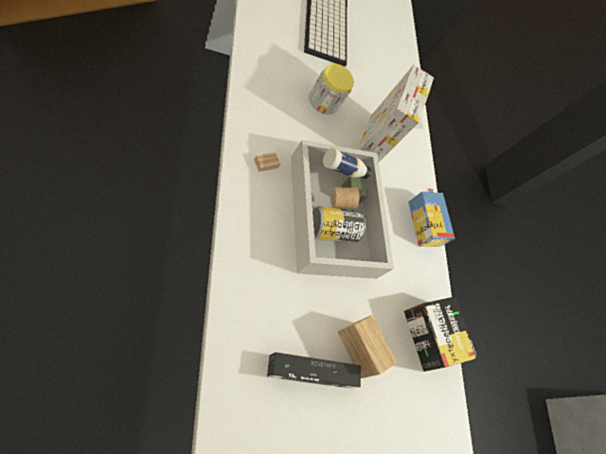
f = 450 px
Query: What's the distance from my viewpoint to point [478, 264]?
Result: Roughly 210.0 centimeters
Query: From this vantage point, how far off is point [523, 305]?
Result: Roughly 210.2 centimeters
Query: How far is the box near [431, 219] from me, looking through this camera?
Result: Roughly 111.2 centimeters
Query: Please tell me the depth of the cylinder near [345, 198] as seen from the camera.
Result: Roughly 99.5 centimeters
Query: Point [480, 115]: less than 600 centimeters from camera?
Result: Yes
